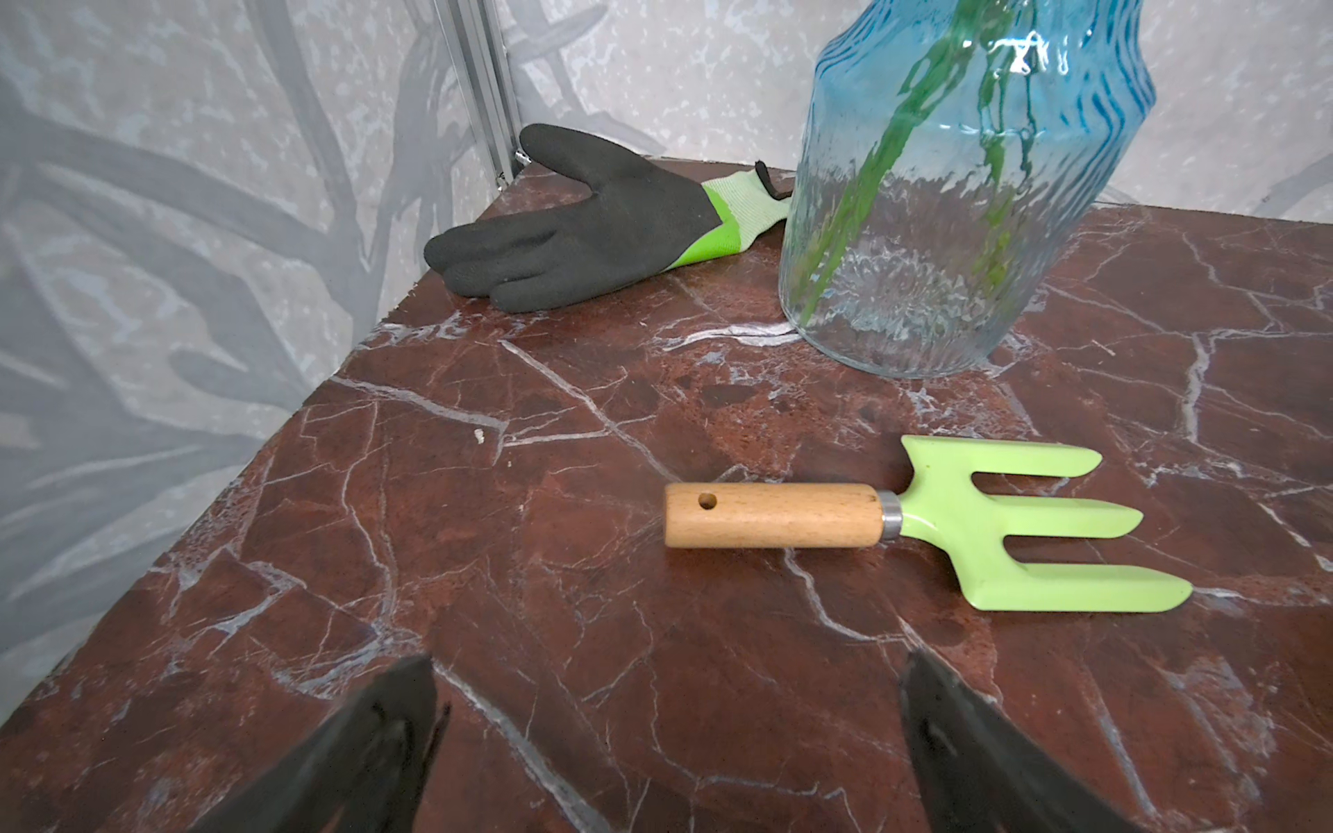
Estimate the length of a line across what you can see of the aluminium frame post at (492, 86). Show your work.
Actual span: about 4.1 cm
Edge pixels: (463, 95), (512, 81)
Span in the image = sqrt((512 - 463)^2 + (95 - 81)^2) = 51 px
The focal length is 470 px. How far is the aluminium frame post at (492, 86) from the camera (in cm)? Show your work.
Depth = focal length * actual span / span in the image = 470 * 4.1 / 51 = 37.8 cm
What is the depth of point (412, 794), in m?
0.088
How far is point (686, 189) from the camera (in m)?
0.324
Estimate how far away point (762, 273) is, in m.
0.295
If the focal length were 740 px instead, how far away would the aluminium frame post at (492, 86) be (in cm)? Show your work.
Depth = focal length * actual span / span in the image = 740 * 4.1 / 51 = 59.5 cm
